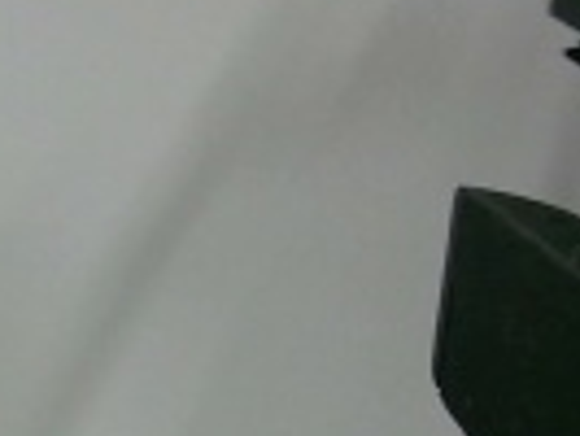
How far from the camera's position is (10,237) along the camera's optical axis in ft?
0.831

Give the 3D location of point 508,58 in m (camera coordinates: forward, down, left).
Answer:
(0.337, -0.053, -0.069)

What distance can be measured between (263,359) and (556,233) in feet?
0.538

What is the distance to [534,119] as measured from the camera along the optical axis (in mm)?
323

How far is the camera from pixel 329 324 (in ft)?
0.861

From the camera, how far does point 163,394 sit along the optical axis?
23.9cm

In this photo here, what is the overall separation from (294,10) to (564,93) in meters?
0.090

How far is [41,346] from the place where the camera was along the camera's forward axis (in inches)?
9.35

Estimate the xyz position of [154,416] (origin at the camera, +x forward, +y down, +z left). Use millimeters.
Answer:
(235, 49, 34)

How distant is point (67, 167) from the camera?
10.67 inches

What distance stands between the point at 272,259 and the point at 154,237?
33 mm

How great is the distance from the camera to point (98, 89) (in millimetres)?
290

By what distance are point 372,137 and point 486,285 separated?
0.680 feet

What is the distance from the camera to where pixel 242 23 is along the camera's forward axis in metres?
0.320

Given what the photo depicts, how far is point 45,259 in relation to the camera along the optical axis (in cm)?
25.2

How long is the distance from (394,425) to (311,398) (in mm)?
21

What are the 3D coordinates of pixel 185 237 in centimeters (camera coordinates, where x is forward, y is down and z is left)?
(26.7, 0.6, 3.0)
